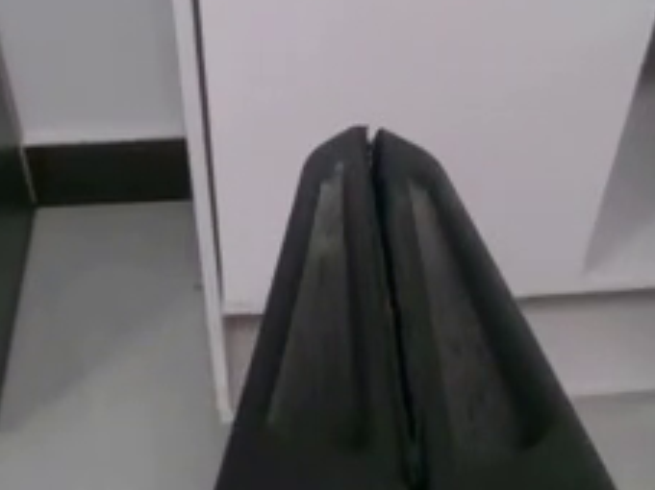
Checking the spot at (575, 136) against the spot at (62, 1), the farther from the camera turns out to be the spot at (62, 1).
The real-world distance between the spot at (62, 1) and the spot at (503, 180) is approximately 373 millimetres.
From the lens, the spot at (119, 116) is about 778 millimetres away.
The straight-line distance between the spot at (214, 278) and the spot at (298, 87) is 143 millimetres.
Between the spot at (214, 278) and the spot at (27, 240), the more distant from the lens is the spot at (27, 240).
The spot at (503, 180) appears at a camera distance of 537 millimetres.
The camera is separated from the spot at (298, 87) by 477 millimetres.
